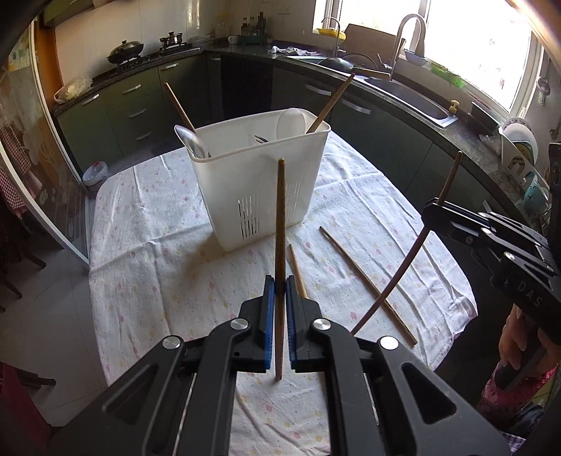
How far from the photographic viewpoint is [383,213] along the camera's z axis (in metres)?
0.355

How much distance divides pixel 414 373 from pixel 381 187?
0.408 metres

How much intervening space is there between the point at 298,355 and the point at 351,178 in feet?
1.288

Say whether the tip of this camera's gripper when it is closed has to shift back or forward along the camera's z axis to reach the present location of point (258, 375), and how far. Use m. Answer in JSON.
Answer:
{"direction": "forward", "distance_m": 0.072}

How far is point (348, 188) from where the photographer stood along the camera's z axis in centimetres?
37.9

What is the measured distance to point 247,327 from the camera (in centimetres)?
7.7

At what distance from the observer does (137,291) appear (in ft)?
0.802

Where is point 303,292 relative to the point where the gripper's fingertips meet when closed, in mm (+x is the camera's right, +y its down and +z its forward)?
(31, 44, 133)

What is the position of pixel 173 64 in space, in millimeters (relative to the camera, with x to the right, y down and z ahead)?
(-798, -1256, 1123)

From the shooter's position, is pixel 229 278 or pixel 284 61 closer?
pixel 229 278

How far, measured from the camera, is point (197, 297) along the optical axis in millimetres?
249

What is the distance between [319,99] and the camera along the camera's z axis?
75.8 centimetres

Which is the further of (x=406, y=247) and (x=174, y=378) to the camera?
(x=406, y=247)

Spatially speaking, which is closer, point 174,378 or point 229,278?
point 174,378

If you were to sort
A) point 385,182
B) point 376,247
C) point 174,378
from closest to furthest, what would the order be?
point 174,378, point 376,247, point 385,182

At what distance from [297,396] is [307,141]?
0.900 ft

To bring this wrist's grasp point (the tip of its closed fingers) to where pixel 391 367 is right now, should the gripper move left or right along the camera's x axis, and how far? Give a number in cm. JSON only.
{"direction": "right", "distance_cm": 3.7}

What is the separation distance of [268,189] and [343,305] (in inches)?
6.75

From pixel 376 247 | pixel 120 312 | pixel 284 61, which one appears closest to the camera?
pixel 120 312

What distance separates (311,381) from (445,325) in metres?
0.223

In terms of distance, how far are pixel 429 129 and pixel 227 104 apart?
1402mm

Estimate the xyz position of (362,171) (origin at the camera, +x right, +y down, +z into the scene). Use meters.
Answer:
(0.174, -0.123, 0.418)

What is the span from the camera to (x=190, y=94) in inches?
56.53

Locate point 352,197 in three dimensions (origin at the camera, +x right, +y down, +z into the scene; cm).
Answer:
(13.4, -5.9, 37.2)

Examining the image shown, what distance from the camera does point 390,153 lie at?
64.3 cm

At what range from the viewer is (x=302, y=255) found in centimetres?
29.7

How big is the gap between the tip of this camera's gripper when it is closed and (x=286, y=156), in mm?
128
